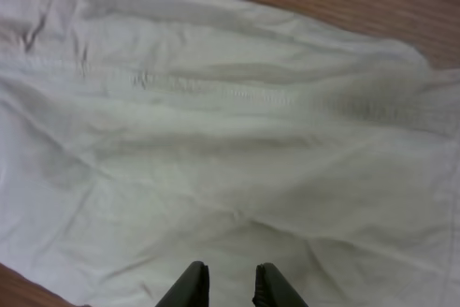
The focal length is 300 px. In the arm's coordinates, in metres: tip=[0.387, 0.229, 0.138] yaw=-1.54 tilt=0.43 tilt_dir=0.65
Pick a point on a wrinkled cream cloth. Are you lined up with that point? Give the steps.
Wrinkled cream cloth: pixel (170, 134)
Going straight down, the gripper lands at: (280, 197)
Gap right in the picture ≈ -0.094 m
Gap up in the picture ≈ 0.049 m
Picture right, in the arm's axes = (cos(yaw), sin(yaw)) = (cos(-1.54), sin(-1.54)) = (0.031, -1.000)
Picture up, in the arm's axes = (-sin(yaw), cos(yaw)) = (1.000, 0.031)
Move = gap right × picture right + gap up × picture up = -0.094 × (0.031, -1.000) + 0.049 × (1.000, 0.031) = (0.046, 0.096) m
Target = tip + move = (0.387, 0.229) + (0.046, 0.096) = (0.433, 0.325) m
Distance to move = √(0.046² + 0.096²) = 0.106 m
Lined up (within 0.02 m)? 0.106 ≥ 0.02, so no
